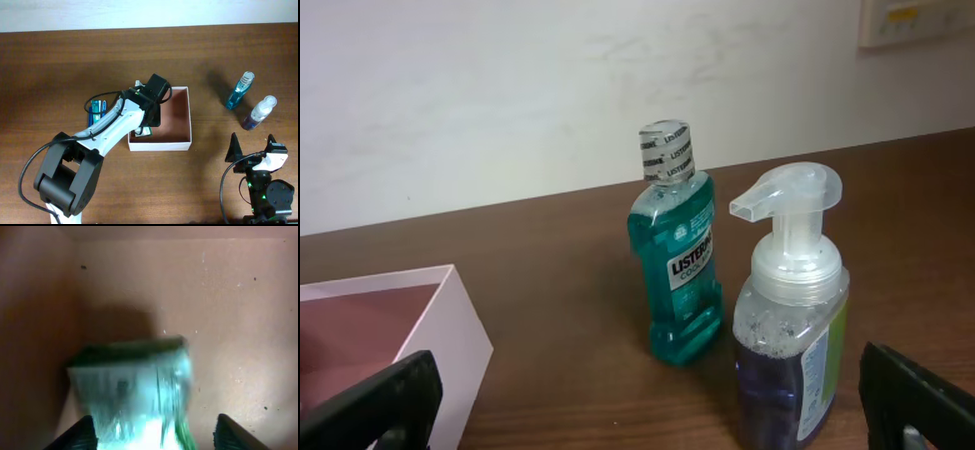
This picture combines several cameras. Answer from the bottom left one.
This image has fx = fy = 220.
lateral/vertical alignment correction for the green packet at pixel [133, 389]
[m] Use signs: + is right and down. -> -0.010, -0.011
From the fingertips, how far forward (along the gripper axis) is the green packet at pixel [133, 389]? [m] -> 0.012
